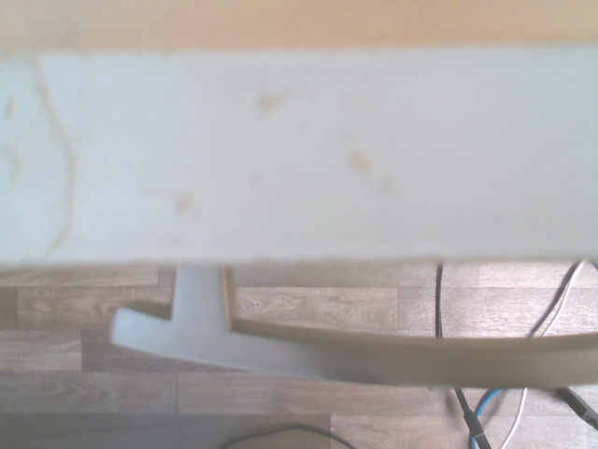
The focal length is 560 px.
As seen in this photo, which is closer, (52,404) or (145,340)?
(145,340)

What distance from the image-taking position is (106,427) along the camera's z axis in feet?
2.918

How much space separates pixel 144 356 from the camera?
88.6 centimetres

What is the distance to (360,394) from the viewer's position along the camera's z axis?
87.7 centimetres

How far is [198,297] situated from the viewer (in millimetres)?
113

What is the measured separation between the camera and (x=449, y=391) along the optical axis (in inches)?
34.47

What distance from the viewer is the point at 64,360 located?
0.889 m

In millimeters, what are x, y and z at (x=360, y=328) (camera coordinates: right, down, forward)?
(93, 169, 876)

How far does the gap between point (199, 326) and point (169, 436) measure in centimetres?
85.5

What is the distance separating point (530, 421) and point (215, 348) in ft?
2.918

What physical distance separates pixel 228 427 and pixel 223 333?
0.832 meters

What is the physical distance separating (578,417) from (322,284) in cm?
43.7

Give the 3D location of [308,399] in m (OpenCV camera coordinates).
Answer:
(0.013, 0.279, 0.879)

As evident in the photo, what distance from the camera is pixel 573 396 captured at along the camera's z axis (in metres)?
0.839

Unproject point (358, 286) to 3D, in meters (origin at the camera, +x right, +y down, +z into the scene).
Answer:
(0.090, 0.104, 0.876)

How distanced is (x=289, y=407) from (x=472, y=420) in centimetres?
27.2

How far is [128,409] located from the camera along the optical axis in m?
0.887

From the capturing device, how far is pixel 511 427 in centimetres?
87.2

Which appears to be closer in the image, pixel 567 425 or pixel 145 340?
pixel 145 340

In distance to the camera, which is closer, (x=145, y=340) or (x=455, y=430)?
(x=145, y=340)

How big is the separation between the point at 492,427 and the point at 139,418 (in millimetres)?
544
